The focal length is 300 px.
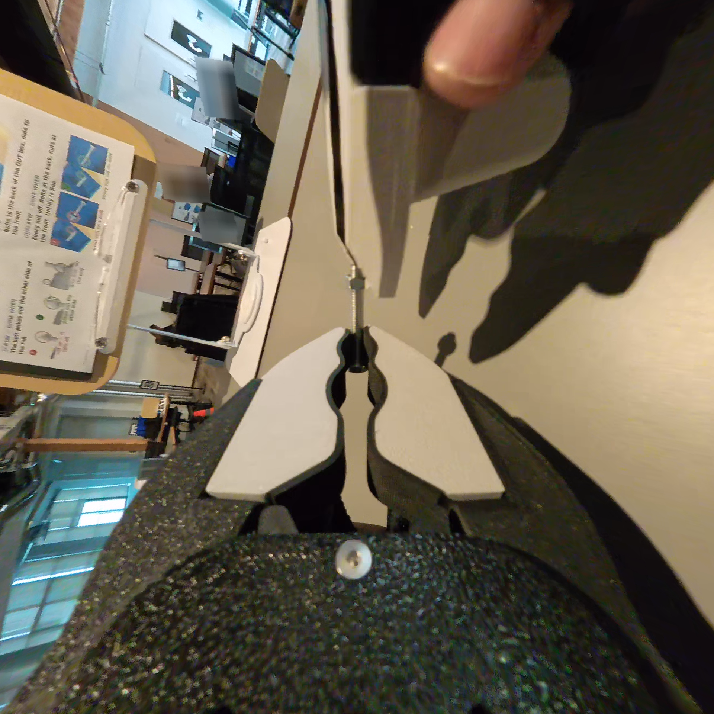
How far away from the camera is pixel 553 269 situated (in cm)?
11.4

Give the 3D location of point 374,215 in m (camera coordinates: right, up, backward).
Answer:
(0.005, 0.038, -0.081)

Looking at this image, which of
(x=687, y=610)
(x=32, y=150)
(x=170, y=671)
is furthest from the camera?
(x=32, y=150)

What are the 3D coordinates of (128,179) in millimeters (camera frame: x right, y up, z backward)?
(-276, 214, -361)

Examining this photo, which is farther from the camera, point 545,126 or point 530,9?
point 545,126

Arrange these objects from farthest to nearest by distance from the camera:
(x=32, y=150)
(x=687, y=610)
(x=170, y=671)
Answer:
(x=32, y=150) → (x=687, y=610) → (x=170, y=671)

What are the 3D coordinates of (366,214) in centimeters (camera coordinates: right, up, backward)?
(0.3, 3.9, -8.2)

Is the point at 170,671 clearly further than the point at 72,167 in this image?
No

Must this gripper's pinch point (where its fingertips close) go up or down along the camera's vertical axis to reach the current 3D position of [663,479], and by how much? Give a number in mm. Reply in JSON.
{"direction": "down", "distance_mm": 43}

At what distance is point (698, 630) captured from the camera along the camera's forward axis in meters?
0.072

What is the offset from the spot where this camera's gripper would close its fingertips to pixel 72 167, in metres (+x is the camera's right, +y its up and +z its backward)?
(-0.325, 0.207, -0.199)

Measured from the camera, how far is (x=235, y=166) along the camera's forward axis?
208.9cm

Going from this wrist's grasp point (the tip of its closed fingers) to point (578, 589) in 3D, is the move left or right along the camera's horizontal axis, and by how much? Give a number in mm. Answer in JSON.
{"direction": "right", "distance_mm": 37}

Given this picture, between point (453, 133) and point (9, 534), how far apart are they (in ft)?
26.845

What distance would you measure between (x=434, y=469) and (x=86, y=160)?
500 mm

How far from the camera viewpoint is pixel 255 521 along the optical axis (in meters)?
0.060

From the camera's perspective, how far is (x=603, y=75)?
0.111 metres

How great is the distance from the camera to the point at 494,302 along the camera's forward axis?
13.1 centimetres

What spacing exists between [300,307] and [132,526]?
25.7 cm

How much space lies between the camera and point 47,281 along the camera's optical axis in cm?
34.9

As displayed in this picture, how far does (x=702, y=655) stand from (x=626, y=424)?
54 millimetres

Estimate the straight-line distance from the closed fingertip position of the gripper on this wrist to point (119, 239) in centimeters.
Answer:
37.3

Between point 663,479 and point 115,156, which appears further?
point 115,156

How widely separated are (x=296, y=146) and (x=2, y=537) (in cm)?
797.6

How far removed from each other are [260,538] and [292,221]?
0.374 meters

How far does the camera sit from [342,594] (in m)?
0.046

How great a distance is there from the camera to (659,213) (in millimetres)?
92
